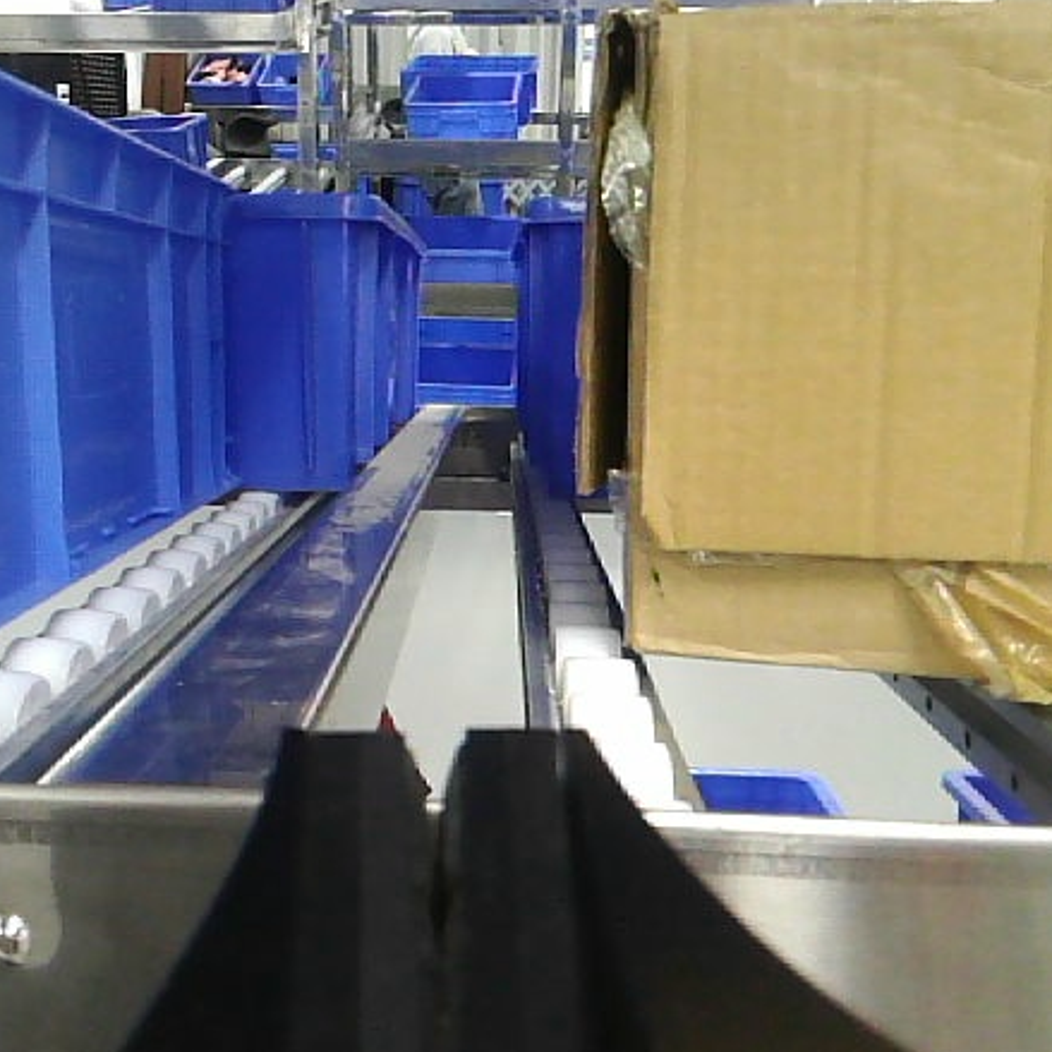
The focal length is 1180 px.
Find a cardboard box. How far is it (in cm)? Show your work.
Pixel: (899, 346)
Edge pixels: (890, 8), (890, 669)
Size in pixels = 669 - 8 = 661 px
Real size: about 19.3 cm
Depth = focal length * real size / size in pixels = 1180 * 19.3 / 661 = 34.5 cm
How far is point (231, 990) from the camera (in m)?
0.08
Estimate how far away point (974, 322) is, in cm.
34.1
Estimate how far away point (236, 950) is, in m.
0.08
